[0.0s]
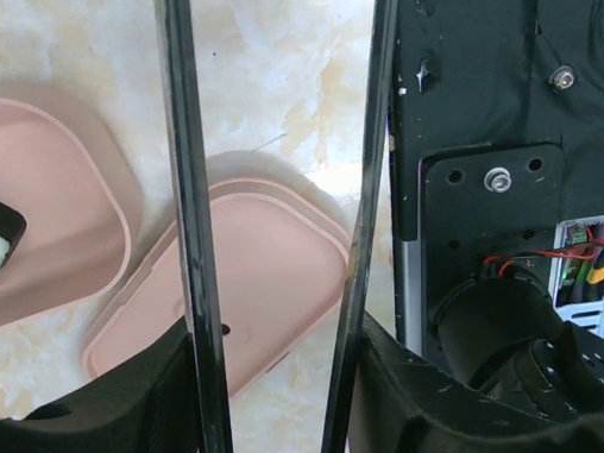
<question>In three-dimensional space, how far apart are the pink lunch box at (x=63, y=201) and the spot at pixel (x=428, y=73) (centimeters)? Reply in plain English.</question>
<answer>Straight-line distance, the pink lunch box at (x=63, y=201) to the spot at pixel (x=428, y=73): 19.4 centimeters.</answer>
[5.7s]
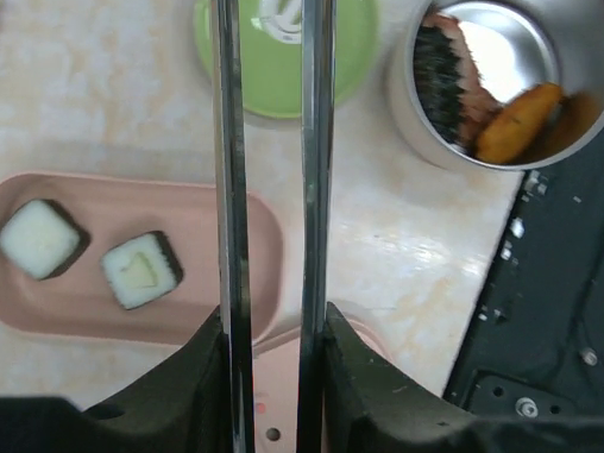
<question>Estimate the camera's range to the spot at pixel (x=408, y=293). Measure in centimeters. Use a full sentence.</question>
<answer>From the viewpoint of this photo, the spot at pixel (x=408, y=293) is 35.1 centimeters away.</answer>
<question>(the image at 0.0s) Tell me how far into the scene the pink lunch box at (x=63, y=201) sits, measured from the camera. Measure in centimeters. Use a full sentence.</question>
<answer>Measured from the camera, the pink lunch box at (x=63, y=201) is 26.2 centimeters away.</answer>
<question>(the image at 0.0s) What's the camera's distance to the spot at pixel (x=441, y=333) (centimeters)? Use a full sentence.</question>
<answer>The spot at pixel (x=441, y=333) is at a depth of 28.8 centimeters.</answer>
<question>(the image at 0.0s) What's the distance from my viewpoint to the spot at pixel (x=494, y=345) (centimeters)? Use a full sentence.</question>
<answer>From the look of it, the spot at pixel (x=494, y=345) is 24.8 centimeters from the camera.</answer>
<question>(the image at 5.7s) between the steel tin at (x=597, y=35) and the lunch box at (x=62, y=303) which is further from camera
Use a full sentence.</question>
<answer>Of the steel tin at (x=597, y=35) and the lunch box at (x=62, y=303), the more distant from the viewpoint is the lunch box.</answer>
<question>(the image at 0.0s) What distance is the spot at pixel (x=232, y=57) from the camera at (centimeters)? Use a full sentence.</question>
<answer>From the lens, the spot at pixel (x=232, y=57) is about 24.0 centimeters away.</answer>
